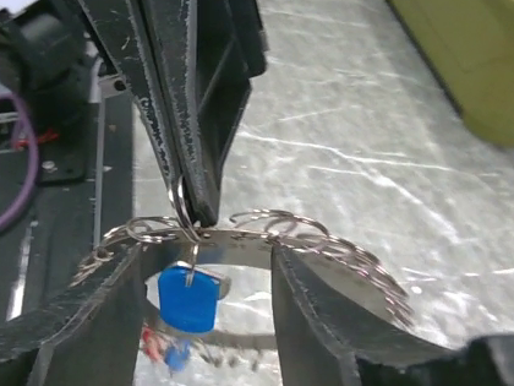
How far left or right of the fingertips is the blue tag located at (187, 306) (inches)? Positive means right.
-0.3

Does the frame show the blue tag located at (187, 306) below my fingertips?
yes

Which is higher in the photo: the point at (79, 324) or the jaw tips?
the jaw tips

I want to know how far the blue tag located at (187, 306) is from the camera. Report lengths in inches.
6.9

